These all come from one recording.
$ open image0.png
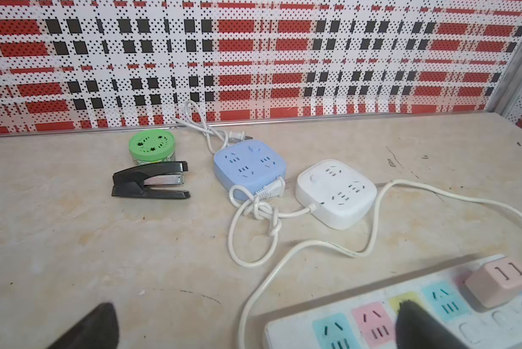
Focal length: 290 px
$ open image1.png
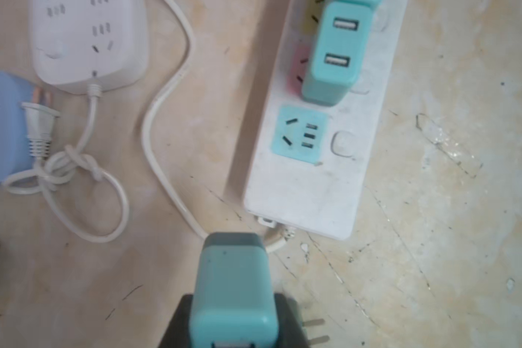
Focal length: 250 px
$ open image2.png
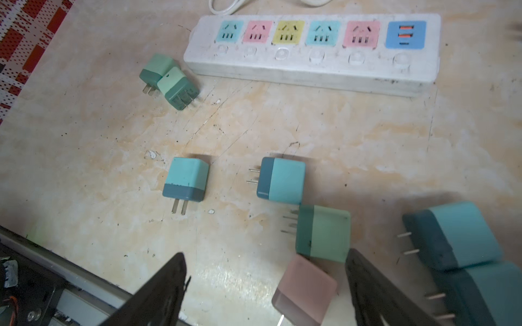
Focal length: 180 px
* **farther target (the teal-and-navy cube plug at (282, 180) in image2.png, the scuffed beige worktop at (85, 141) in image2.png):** The scuffed beige worktop
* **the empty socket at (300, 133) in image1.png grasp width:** 34 millimeters
